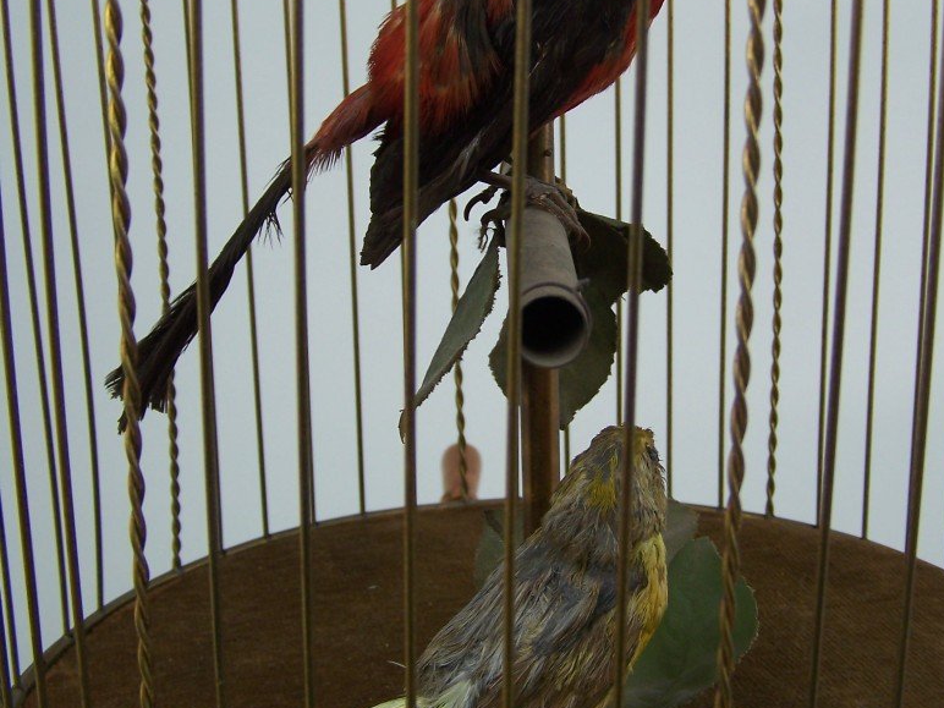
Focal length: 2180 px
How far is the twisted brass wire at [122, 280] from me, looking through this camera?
About 35 cm

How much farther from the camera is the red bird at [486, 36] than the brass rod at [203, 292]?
About 10 cm

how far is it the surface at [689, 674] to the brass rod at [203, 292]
About 14 cm

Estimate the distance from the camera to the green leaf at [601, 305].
About 45 cm

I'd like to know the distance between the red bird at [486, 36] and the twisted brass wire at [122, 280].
About 12 cm

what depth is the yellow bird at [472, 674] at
About 40 cm

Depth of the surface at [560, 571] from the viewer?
About 41 cm

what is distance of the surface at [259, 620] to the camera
About 49 cm

